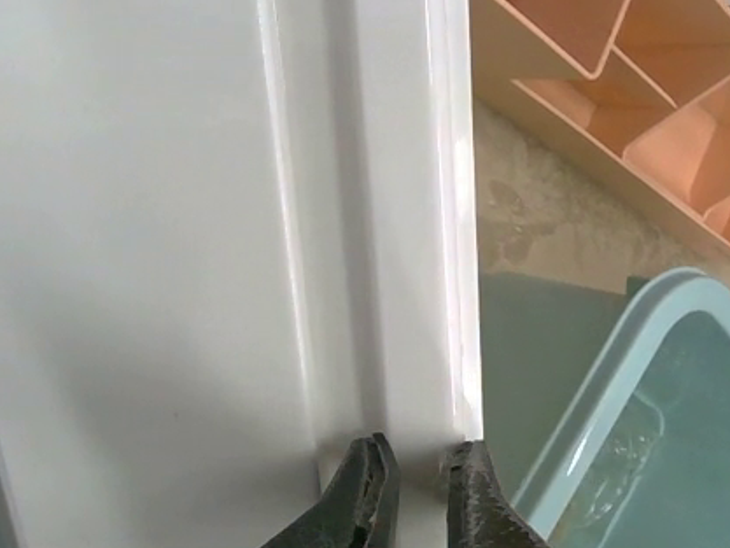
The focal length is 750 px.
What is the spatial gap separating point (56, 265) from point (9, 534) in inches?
2.12

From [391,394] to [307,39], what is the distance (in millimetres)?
60

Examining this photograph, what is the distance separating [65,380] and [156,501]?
0.091 ft

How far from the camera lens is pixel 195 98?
130 mm

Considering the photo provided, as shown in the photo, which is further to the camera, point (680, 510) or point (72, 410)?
point (680, 510)

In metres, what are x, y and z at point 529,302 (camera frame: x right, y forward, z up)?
(0.065, 0.291, -0.011)

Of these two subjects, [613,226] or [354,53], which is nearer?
[354,53]

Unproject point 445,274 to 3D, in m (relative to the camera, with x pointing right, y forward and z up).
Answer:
(0.014, 0.126, 0.000)

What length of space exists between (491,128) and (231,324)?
0.252m

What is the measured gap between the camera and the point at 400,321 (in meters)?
0.128

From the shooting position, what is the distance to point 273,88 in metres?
0.129

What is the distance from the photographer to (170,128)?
0.131 metres

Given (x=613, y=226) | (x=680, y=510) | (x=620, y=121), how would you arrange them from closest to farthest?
1. (x=620, y=121)
2. (x=680, y=510)
3. (x=613, y=226)

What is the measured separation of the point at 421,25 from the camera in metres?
0.119

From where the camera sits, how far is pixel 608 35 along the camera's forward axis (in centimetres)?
27.1

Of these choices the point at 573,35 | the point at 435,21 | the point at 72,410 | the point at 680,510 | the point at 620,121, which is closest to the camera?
the point at 435,21

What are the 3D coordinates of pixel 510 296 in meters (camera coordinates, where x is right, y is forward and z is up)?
(0.060, 0.303, -0.009)

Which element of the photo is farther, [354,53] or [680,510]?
[680,510]

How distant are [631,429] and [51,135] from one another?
14.11 inches

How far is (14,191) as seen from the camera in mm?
135

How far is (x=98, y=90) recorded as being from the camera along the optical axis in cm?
13.1

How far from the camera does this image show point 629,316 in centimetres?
23.1
